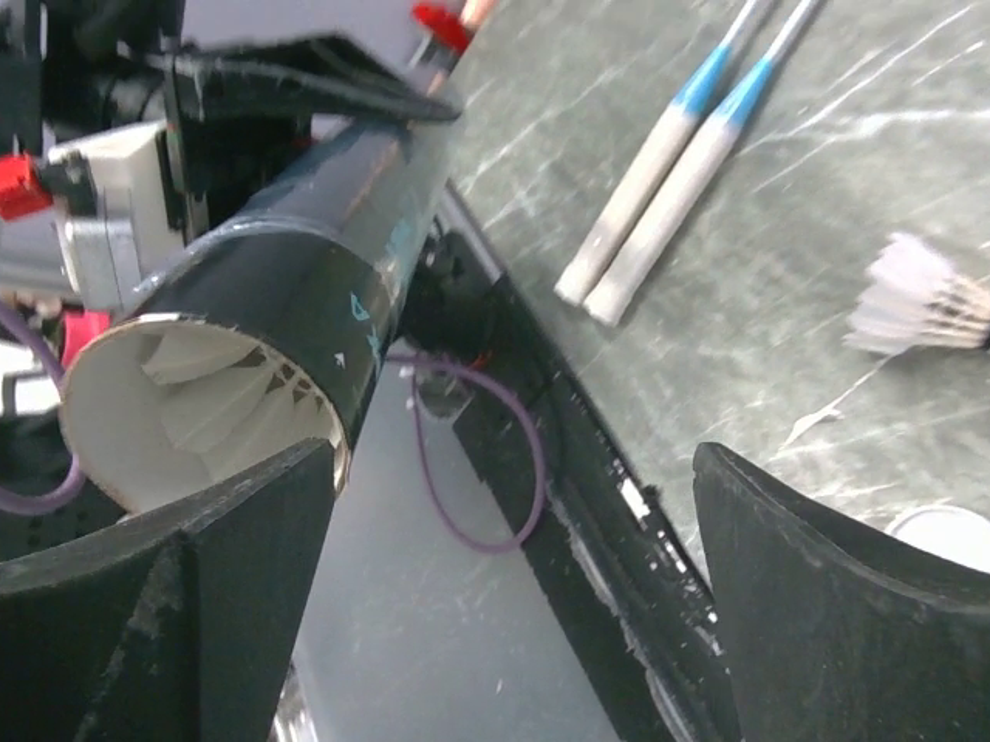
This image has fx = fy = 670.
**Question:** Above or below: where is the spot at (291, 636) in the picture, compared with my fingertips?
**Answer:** The spot at (291, 636) appears below the fingertips in the picture.

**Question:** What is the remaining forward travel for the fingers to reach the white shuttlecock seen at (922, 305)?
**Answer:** About 6.1 in.

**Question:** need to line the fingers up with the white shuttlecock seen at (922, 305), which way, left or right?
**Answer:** My answer: right.

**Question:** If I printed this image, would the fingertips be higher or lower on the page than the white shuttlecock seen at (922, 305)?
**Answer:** In the image, the fingertips appear lower than the white shuttlecock seen at (922, 305).

